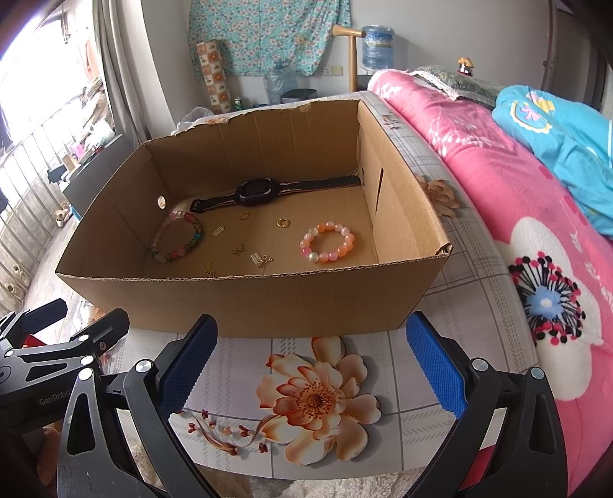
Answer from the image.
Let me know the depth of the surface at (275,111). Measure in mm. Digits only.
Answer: 230
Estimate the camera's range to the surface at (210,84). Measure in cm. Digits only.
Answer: 138.9
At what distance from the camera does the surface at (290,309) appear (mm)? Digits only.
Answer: 129
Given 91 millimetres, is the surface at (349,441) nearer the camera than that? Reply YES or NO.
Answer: NO
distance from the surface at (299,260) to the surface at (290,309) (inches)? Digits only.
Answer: 4.1
